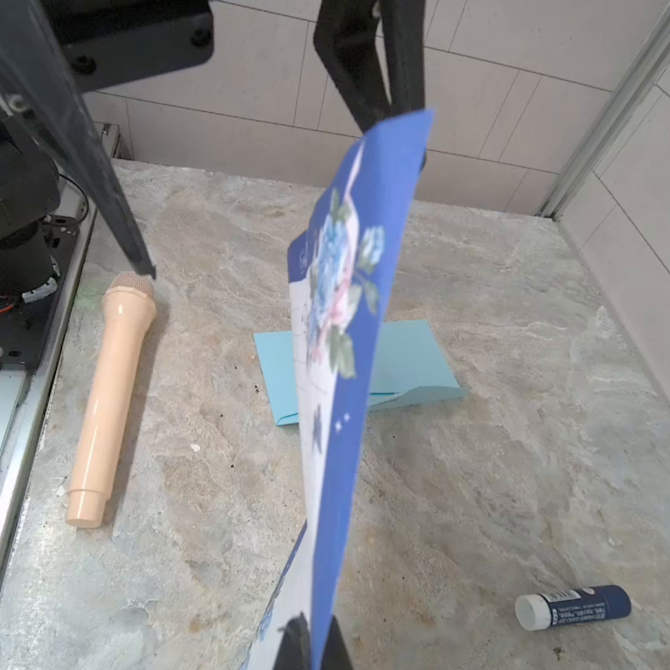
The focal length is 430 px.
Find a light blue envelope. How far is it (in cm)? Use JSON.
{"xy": [403, 368], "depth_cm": 49.9}
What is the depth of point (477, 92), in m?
0.644
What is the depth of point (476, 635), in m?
0.360
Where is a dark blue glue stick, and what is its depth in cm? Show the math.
Position in the image: (601, 602)
Endpoints: (516, 614), (629, 600)
Apparent span = sqrt((629 - 516)**2 + (614 - 600)**2) = 114 px
Actual span ~ 10.3 cm
Distance from the camera = focal length * actual span / apparent span = 430 * 10.3 / 114 = 38.9 cm
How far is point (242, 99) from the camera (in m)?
0.623
